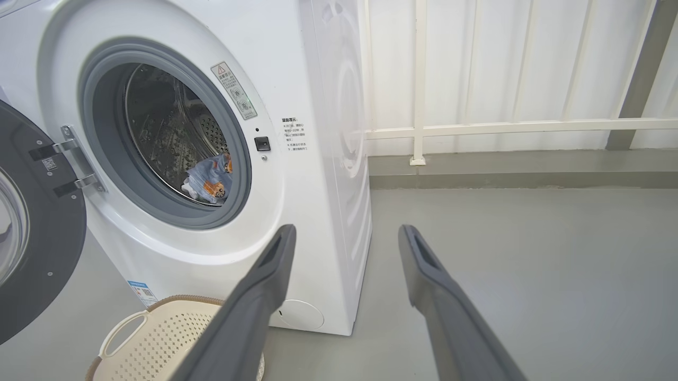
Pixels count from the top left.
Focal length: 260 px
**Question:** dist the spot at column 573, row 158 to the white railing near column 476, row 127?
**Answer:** approx. 42.2 cm

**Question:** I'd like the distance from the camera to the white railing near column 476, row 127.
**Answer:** approx. 102.6 cm

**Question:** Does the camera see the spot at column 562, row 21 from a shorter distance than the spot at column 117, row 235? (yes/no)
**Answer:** no

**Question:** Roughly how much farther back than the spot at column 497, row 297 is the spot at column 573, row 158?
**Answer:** approx. 42.0 cm

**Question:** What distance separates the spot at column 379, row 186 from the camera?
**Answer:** approx. 112.9 cm

